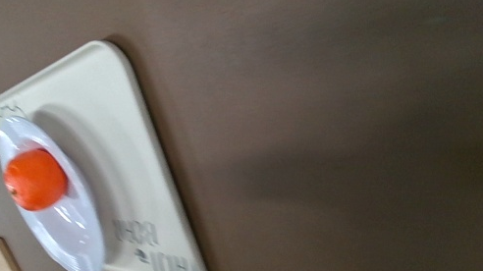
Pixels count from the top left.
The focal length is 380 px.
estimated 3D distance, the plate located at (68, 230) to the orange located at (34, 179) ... 118 millimeters.
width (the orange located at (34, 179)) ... 69 millimeters.
